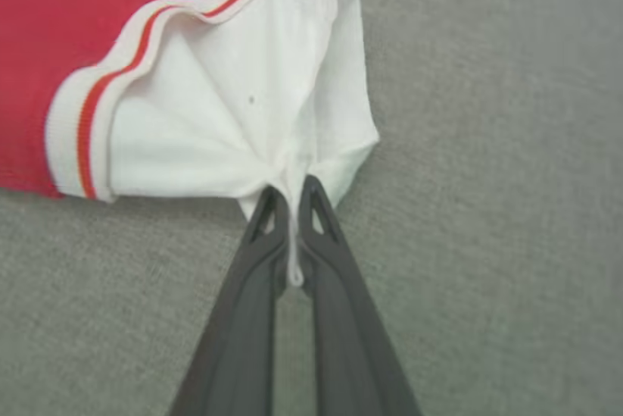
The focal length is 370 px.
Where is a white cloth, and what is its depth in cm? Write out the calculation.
Location: (245, 117)
Endpoints: (123, 95), (368, 101)
Size in the image = √((368 - 123)² + (101 - 95)²) = 245 px
True size ≈ 9.4 cm
Depth = focal length × true size / size in the image = 370 × 9.4 / 245 = 14.2 cm
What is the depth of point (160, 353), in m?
0.117
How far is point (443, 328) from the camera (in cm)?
12.8
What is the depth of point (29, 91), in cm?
12.7
